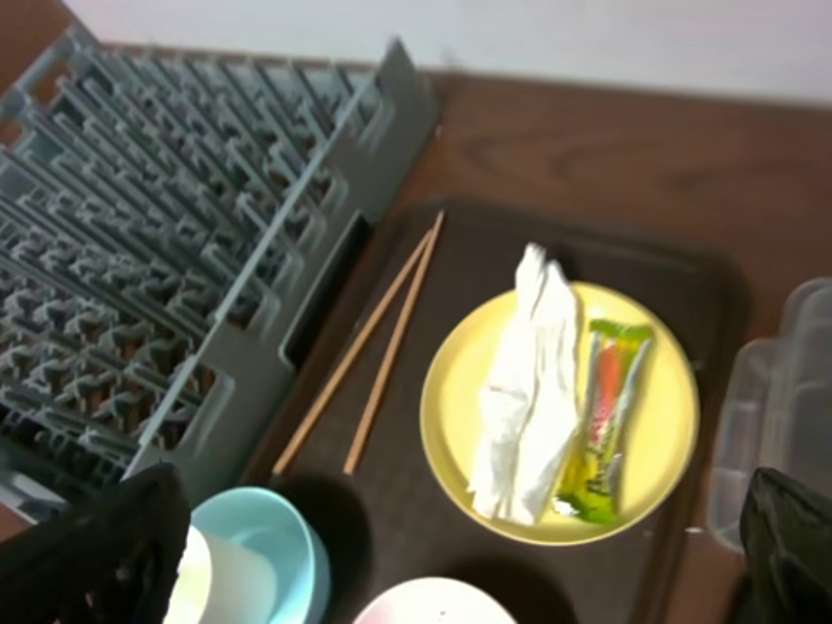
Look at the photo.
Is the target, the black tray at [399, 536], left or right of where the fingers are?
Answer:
Left!
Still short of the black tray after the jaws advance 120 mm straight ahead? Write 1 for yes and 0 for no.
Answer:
1
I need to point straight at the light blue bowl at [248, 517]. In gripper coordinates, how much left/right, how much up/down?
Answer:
Move the gripper 147 mm left and 222 mm down.
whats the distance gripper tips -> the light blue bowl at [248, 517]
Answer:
About 346 mm straight-line.
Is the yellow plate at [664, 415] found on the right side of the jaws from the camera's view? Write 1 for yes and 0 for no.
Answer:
1
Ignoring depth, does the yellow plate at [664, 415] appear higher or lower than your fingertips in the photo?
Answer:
In the photo, the yellow plate at [664, 415] appears higher than the fingertips.
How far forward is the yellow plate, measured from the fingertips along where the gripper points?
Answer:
About 237 mm, forward only.
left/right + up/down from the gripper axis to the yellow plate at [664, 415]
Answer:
To center the yellow plate at [664, 415] on the tool axis, the gripper moves 134 mm right and 145 mm down.
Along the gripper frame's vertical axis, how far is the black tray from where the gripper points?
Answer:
Shift 231 mm down to line up.
